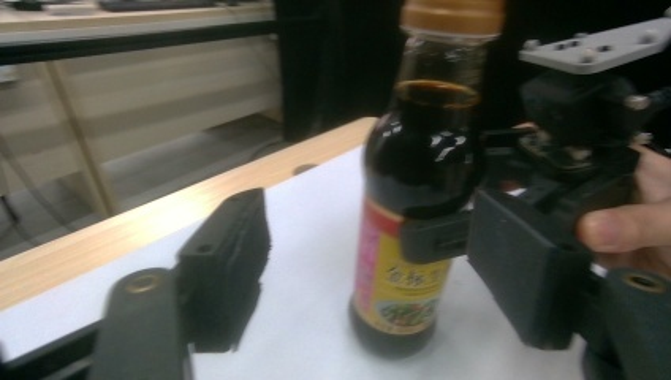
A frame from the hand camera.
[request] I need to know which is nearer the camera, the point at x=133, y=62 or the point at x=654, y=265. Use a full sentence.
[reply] For the point at x=133, y=62 versus the point at x=654, y=265, closer to the camera is the point at x=654, y=265.
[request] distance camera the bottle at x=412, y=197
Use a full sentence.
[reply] The camera is separated from the bottle at x=412, y=197 by 0.168m.
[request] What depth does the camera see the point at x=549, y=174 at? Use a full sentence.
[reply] The distance from the camera to the point at x=549, y=174 comes out to 0.185m.
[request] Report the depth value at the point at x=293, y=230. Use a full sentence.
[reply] The distance from the camera to the point at x=293, y=230 is 0.363m.
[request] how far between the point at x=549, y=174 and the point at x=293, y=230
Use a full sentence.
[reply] A straight line from the point at x=549, y=174 to the point at x=293, y=230 would be 0.244m long.
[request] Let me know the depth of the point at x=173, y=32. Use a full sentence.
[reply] Along the camera's viewing axis, the point at x=173, y=32 is 0.933m out.
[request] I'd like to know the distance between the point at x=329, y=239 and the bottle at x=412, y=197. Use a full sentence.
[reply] The segment joining the point at x=329, y=239 and the bottle at x=412, y=197 has a length of 0.195m.
